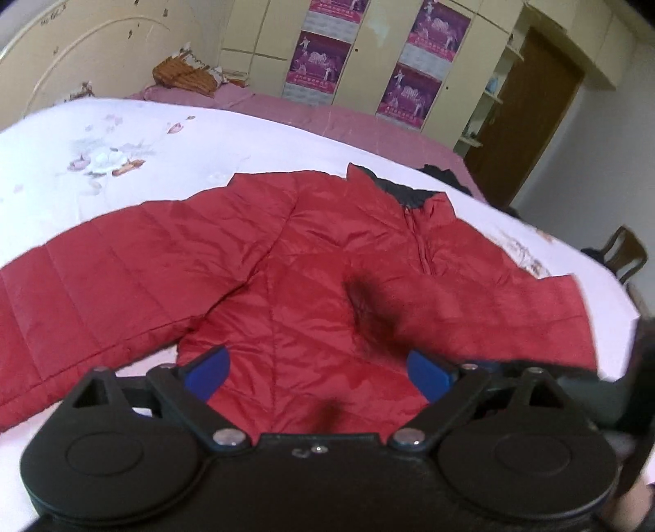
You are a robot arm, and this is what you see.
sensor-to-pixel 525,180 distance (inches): 112.0
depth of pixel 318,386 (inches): 8.0
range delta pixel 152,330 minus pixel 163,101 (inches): -38.4
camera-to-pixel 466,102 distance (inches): 78.0
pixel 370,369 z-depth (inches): 8.7
